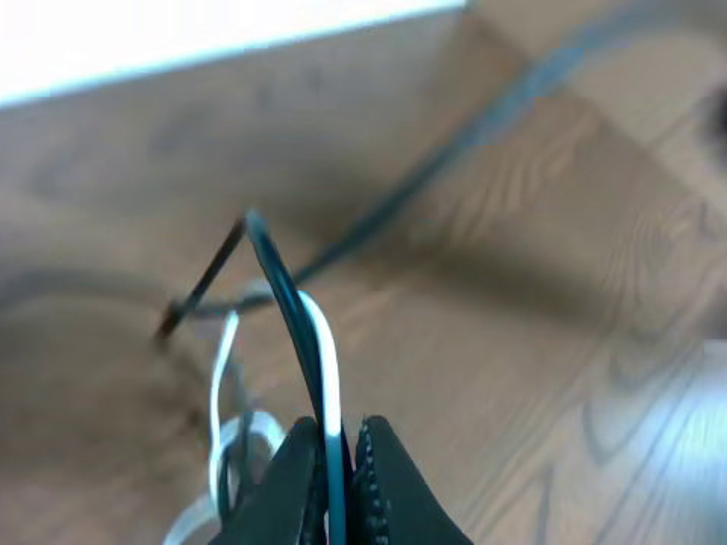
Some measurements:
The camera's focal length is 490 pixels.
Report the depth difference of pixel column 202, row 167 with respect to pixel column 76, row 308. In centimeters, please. 11.6 cm more distance.
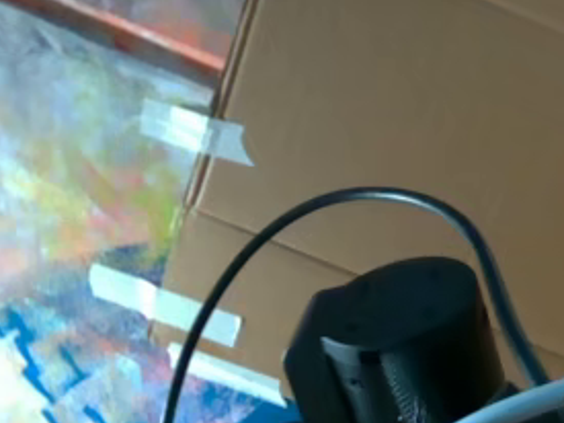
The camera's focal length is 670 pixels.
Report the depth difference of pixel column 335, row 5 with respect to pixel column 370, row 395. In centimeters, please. 60.9 cm more distance.
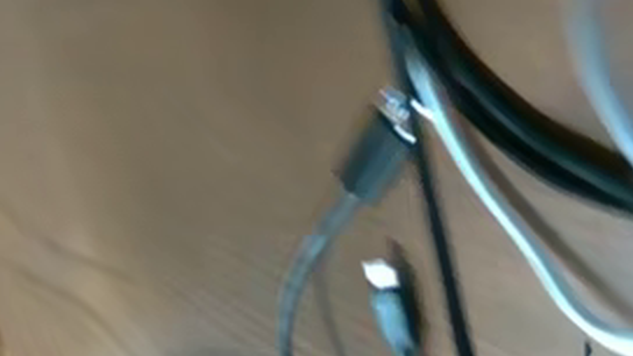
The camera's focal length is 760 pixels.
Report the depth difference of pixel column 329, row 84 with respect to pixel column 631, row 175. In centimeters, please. 7.1 cm more distance.
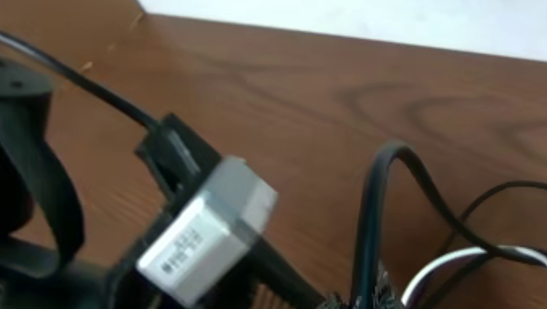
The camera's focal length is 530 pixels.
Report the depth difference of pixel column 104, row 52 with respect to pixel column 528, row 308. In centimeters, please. 57.3 cm more distance.
